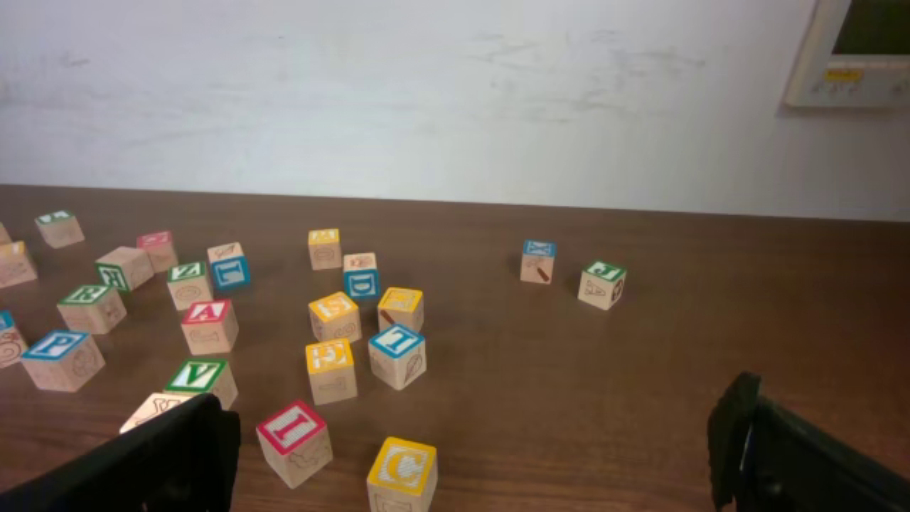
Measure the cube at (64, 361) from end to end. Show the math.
Physical size ~ 4.3 cm
Opposite edges: (47, 336), (80, 386)
Size in the image = sqrt((80 - 47)**2 + (386 - 336)**2) = 60 px
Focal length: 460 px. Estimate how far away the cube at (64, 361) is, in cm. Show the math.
Depth = focal length * physical size / size in the image = 460 * 4.3 / 60 = 33.0 cm
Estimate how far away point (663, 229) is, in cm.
56.2
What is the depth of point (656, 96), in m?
0.539
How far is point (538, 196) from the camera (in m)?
0.615
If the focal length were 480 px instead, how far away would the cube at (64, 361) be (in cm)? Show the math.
Depth = focal length * physical size / size in the image = 480 * 4.3 / 60 = 34.4 cm
